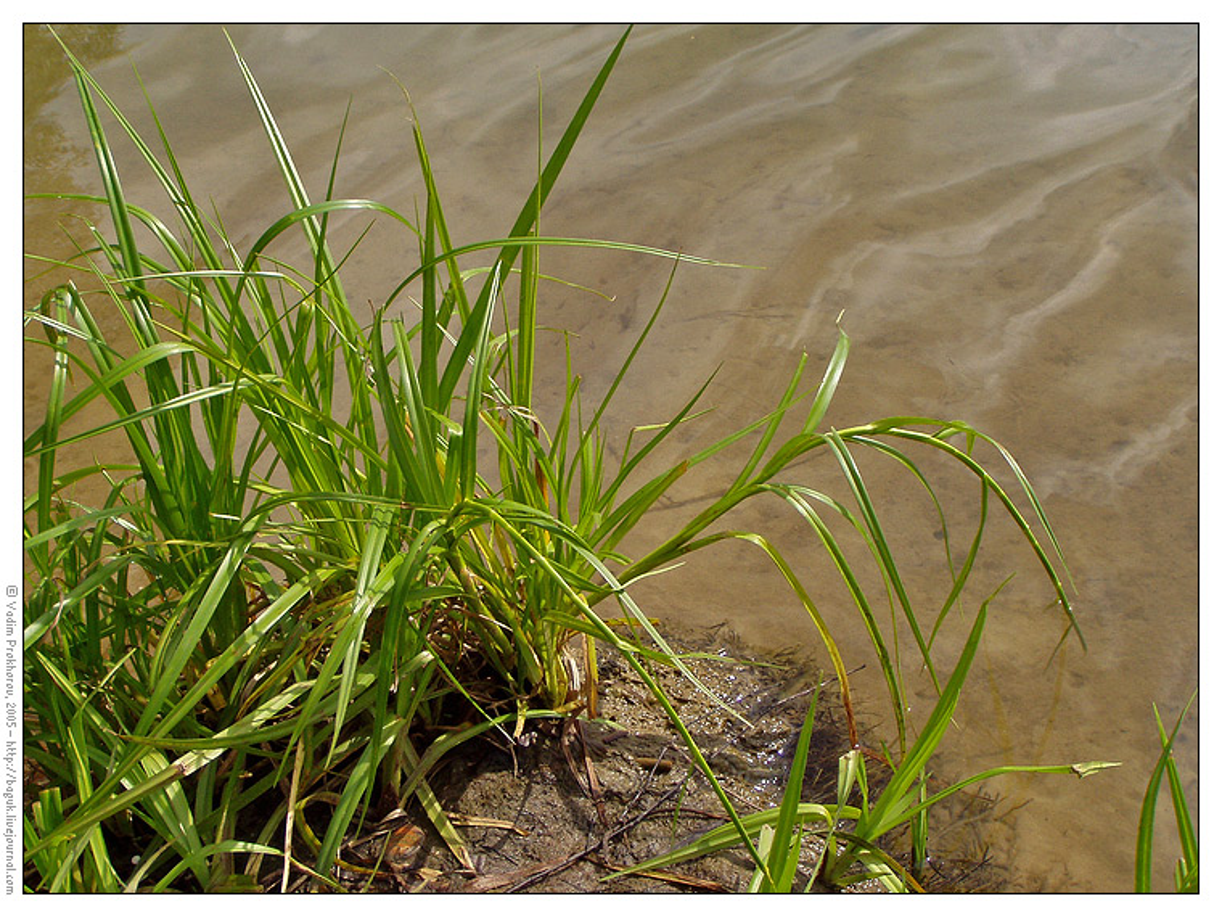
the clump of grass at column 369, row 531 camera distance	109.5 cm.
camera depth of the point at column 487, row 734	120.4 cm.
camera-to-point at column 539, row 711 distance	117.1 cm.
3D distance between the point at column 106, row 583 and the clump of grass at column 369, row 531	21.0 cm.
